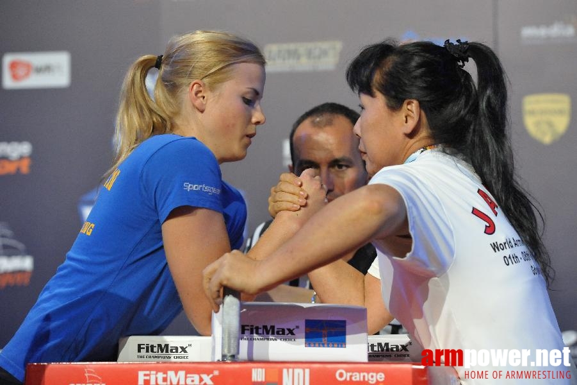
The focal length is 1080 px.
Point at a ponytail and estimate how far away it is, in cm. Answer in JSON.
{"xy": [500, 154], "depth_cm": 185.3}
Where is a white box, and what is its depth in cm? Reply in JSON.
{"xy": [298, 332], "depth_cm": 163.9}
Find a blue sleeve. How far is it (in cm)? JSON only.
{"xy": [182, 177], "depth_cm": 184.0}
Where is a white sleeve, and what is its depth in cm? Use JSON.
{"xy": [422, 223], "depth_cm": 159.0}
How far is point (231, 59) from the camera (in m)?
2.122
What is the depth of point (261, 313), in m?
1.655
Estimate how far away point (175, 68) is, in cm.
214.8
